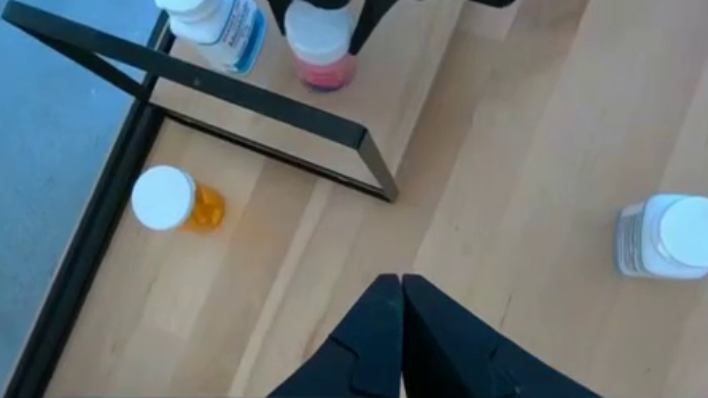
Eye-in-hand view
Taking depth into account, the surface at (x=457, y=390) and the pink-red bottle at (x=323, y=67) are 28.2 centimetres apart.
The surface at (x=591, y=234) and the orange bottle at (x=182, y=204) sit about 29.0 centimetres from each other.
The camera is separated from the orange bottle at (x=182, y=204) by 35.5 centimetres.
Judging by eye, the surface at (x=457, y=390) is 6.3 centimetres from the camera.
The estimated distance from the surface at (x=428, y=352) to the surface at (x=48, y=177) is 148.9 centimetres.
The segment joining the surface at (x=282, y=239) and the surface at (x=425, y=159) has a length of 12.7 centimetres.
